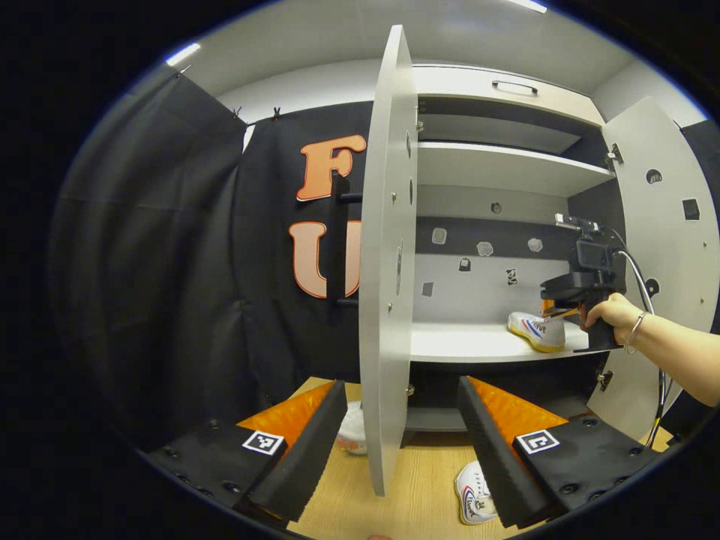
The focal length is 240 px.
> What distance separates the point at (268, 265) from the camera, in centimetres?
87.1
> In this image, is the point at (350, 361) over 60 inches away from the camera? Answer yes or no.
No
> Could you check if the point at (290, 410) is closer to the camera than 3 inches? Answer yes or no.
No
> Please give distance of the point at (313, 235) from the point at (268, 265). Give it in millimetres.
233
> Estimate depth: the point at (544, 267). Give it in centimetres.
49.2
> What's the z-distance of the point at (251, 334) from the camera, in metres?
0.891
